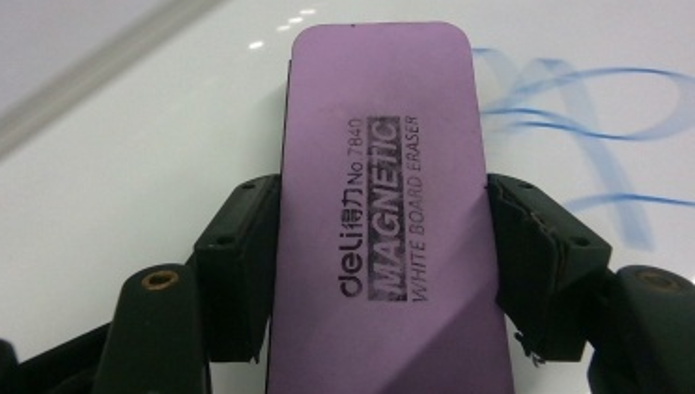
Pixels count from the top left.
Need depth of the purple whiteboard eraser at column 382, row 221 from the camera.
8.6 centimeters
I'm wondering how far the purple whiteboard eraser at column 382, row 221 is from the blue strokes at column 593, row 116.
9.2 centimeters
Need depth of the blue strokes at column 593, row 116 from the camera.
13.3 centimeters
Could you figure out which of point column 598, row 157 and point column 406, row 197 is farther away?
Point column 598, row 157
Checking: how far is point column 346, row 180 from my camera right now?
9.0 centimeters
